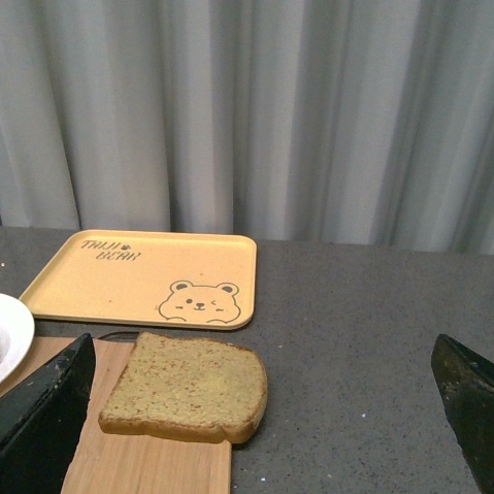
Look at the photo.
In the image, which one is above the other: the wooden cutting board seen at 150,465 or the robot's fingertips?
the robot's fingertips
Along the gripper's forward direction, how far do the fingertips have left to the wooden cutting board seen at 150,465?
around 12.9 centimeters
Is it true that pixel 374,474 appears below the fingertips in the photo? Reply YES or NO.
YES
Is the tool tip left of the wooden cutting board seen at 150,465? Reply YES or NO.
NO
